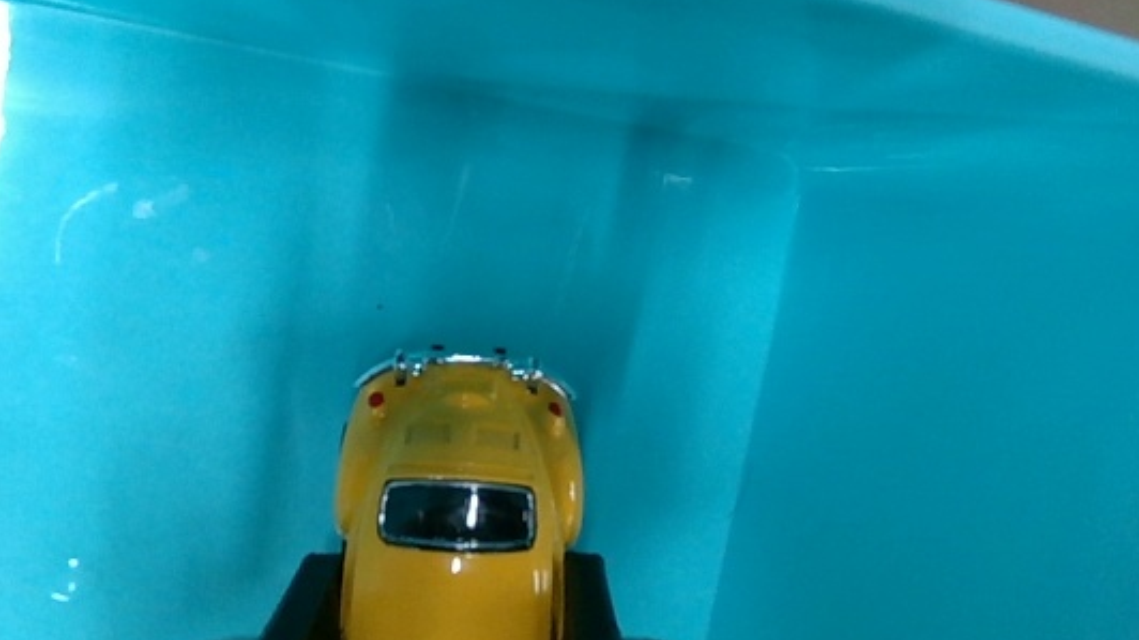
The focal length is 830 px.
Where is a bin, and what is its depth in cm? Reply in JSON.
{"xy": [228, 86], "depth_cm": 15.6}
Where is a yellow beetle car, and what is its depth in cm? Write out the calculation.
Location: (461, 459)
Opposite edges: (344, 569), (560, 577)
Apparent size = √((560 - 344)² + (577 - 569)²) = 216 px
Physical size ≈ 3.7 cm
Depth = focal length × physical size / apparent size = 830 × 3.7 / 216 = 14.2 cm
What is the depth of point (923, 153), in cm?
15.9
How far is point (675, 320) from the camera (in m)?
0.193
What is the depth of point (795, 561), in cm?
18.6
